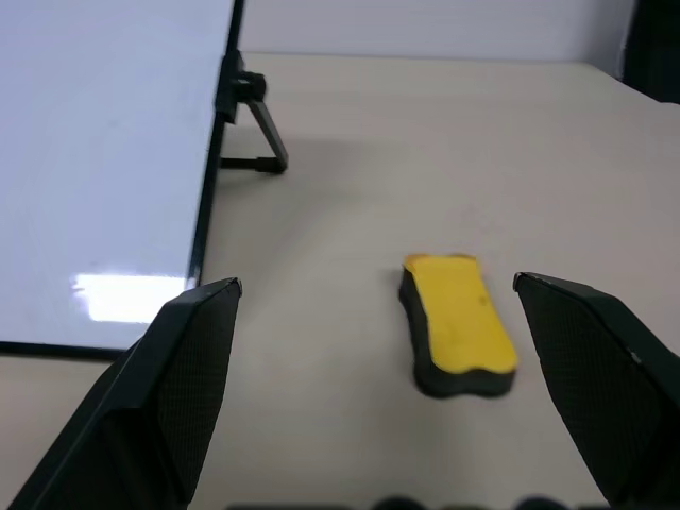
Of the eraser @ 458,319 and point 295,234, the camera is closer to the eraser @ 458,319.
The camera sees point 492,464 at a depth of six inches.
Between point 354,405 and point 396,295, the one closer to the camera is point 354,405.
